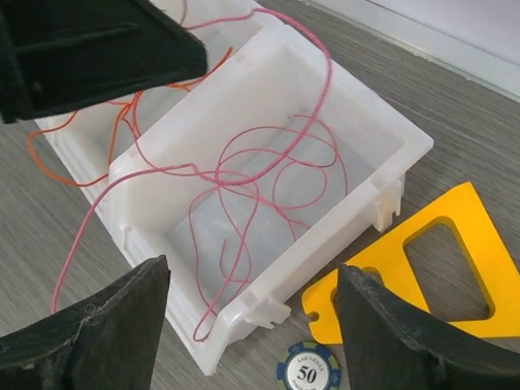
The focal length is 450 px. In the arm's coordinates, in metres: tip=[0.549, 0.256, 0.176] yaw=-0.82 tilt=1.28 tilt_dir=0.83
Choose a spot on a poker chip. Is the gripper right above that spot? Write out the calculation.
Poker chip: pixel (310, 371)
Where the gripper would land: (314, 331)
Gap right in the image ≈ -0.006 m
Gap up in the image ≈ -0.023 m
Image right, in the arm's axes = (cos(yaw), sin(yaw)) = (cos(-0.82), sin(-0.82)) = (0.682, -0.731)
Image up, in the arm's axes = (-sin(yaw), cos(yaw)) = (0.731, 0.682)
Move = gap right × image right + gap up × image up = -0.006 × (0.682, -0.731) + (-0.023) × (0.731, 0.682) = (-0.021, -0.011) m
Target = tip + move = (0.549, 0.256) + (-0.021, -0.011) = (0.528, 0.245) m
Distance to move = √((-0.021)² + (-0.011)²) = 0.024 m
Lined up (within 0.02 m)? 0.024 ≥ 0.02, so no
